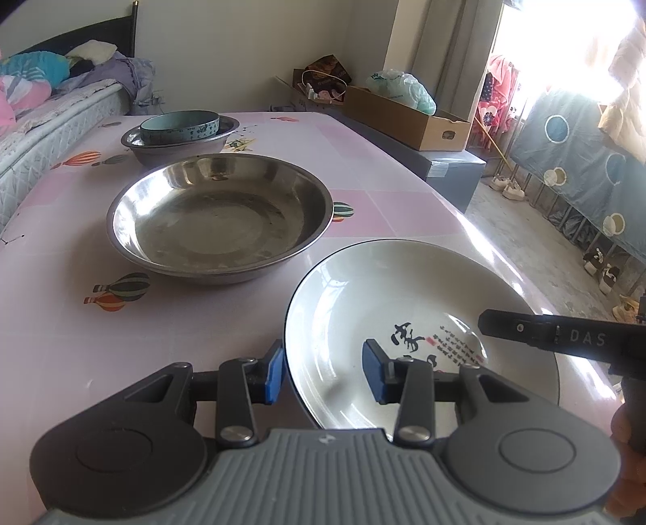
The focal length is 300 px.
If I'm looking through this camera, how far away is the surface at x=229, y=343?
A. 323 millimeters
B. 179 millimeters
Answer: B
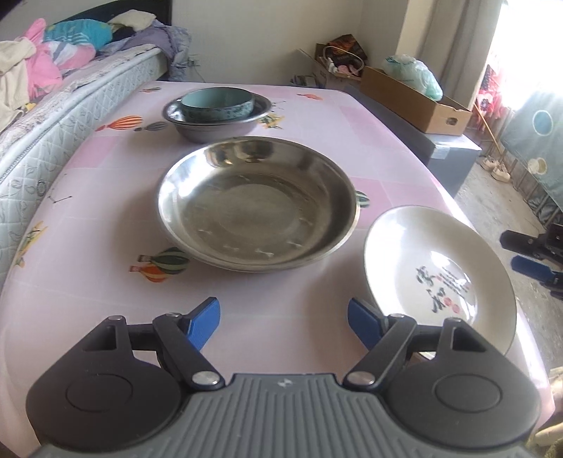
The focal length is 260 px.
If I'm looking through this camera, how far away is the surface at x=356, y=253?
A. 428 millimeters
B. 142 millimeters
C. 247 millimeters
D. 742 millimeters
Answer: C
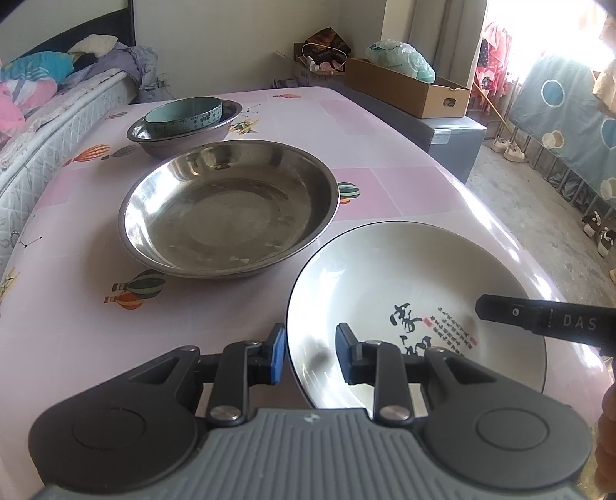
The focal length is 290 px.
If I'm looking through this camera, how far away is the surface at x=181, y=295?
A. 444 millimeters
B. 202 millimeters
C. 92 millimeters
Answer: B
